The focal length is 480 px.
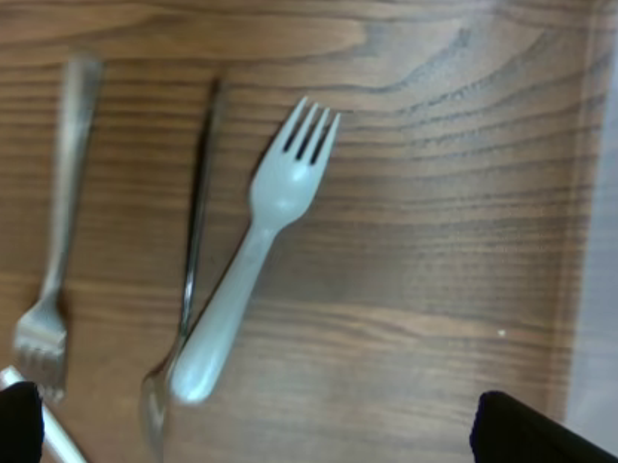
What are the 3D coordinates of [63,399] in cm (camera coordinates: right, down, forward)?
(-13.5, 9.3, 25.2)

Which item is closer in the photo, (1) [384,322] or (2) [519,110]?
(2) [519,110]

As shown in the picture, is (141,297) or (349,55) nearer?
(349,55)

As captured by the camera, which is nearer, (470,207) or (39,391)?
(470,207)

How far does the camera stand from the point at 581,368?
239mm

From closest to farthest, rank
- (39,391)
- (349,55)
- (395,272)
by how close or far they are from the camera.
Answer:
1. (349,55)
2. (395,272)
3. (39,391)

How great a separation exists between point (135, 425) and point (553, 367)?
21.5cm

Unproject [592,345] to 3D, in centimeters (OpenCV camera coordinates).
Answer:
(13.0, 5.3, 23.5)

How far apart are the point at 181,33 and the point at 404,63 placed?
0.092 metres

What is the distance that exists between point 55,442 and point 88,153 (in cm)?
17.0

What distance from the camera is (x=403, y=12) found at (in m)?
0.193

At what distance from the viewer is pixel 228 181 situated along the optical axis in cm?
21.4

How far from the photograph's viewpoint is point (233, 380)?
246mm

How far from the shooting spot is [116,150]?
0.210 metres

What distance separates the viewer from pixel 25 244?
0.224m

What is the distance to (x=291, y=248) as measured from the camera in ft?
0.731

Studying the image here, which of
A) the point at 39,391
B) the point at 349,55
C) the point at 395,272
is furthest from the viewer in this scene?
the point at 39,391

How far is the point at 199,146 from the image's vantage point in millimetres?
209

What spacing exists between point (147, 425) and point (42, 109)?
172mm

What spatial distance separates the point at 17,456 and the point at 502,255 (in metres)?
0.199

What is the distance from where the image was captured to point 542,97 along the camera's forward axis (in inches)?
7.93

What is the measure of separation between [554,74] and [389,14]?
0.226 feet

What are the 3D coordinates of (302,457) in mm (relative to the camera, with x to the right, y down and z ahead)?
(-4, 122, 259)
